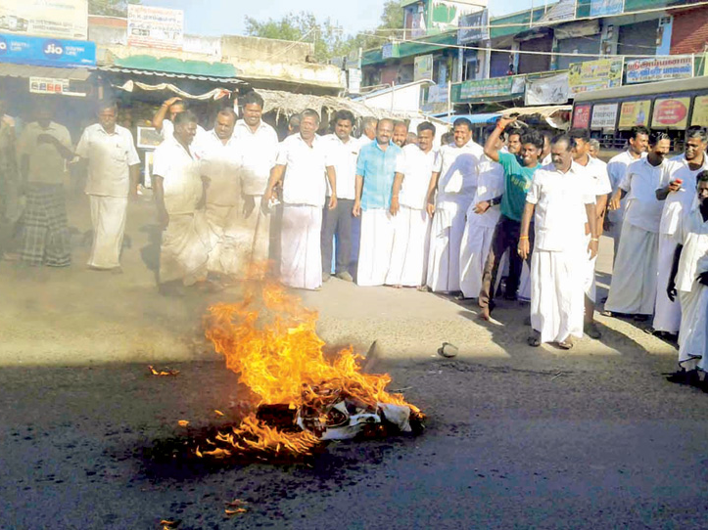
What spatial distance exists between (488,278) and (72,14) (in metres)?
19.7

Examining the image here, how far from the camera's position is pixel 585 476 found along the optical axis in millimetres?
3776

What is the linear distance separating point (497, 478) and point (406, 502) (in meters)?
0.59

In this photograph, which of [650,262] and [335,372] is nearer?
[335,372]

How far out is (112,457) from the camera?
3765mm

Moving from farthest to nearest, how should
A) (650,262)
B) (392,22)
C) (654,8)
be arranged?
(392,22)
(654,8)
(650,262)

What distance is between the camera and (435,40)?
125 feet

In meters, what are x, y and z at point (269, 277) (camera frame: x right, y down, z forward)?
(-1.03, 0.15, 8.70)

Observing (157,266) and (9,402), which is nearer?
(9,402)

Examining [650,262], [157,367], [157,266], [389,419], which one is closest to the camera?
[389,419]

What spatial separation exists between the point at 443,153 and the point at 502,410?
438 cm

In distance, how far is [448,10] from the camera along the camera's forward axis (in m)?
42.1

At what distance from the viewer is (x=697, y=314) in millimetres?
5505

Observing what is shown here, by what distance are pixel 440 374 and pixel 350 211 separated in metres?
3.82

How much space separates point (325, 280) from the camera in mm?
9023

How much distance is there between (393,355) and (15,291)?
13.1 feet

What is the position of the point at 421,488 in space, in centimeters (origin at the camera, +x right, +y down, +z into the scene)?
(34, 112, 354)

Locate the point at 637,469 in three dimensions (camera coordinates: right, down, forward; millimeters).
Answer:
(1569, 1138, 3891)

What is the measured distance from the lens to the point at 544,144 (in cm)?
772

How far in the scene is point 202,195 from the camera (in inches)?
312

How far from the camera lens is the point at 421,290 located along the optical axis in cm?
878

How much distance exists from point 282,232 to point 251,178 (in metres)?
0.74
